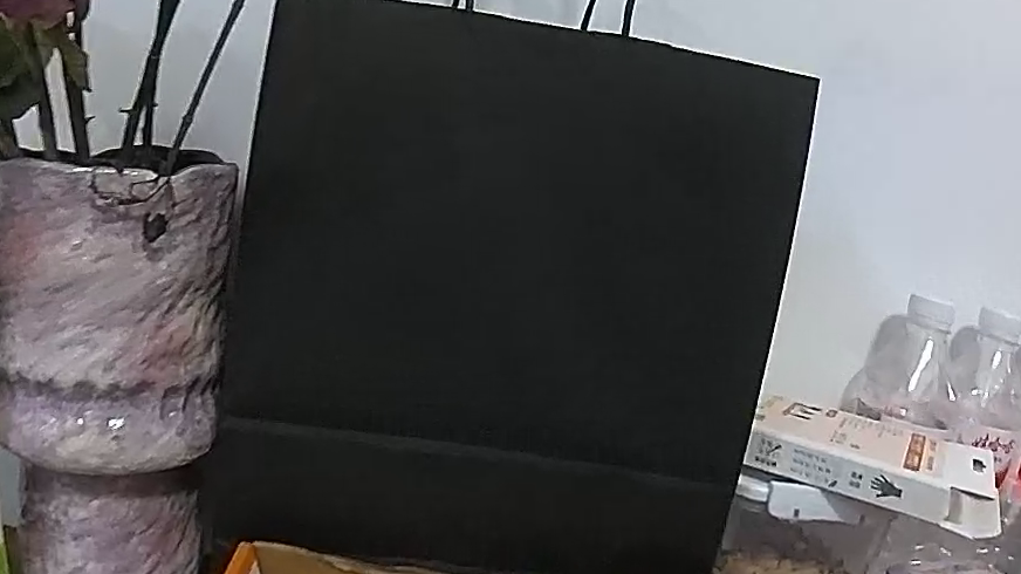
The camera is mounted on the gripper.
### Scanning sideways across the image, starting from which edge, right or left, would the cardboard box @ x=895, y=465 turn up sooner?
right

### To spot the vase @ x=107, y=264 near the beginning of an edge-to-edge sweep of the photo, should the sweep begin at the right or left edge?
left

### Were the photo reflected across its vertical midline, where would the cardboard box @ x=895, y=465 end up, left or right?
left

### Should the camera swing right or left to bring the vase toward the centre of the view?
left

